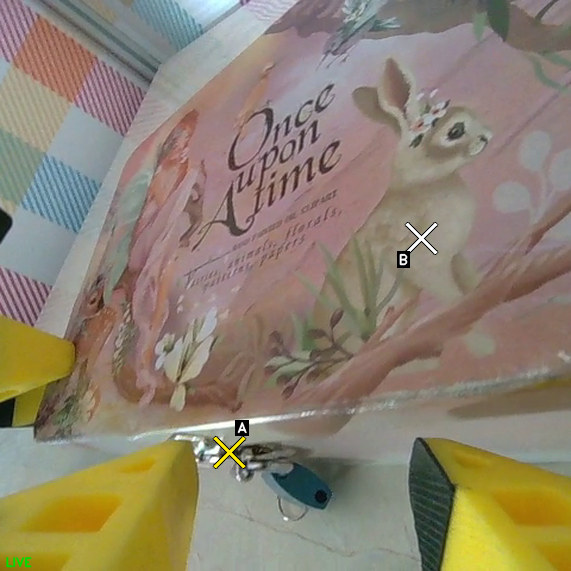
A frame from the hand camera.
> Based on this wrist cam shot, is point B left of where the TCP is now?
no
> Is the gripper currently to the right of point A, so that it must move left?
yes
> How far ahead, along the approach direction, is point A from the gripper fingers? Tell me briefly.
4.4 cm in the pointing direction.
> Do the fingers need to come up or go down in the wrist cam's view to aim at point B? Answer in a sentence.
Head up to aim at point B.
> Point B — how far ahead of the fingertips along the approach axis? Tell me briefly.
Point B: 2.6 cm.
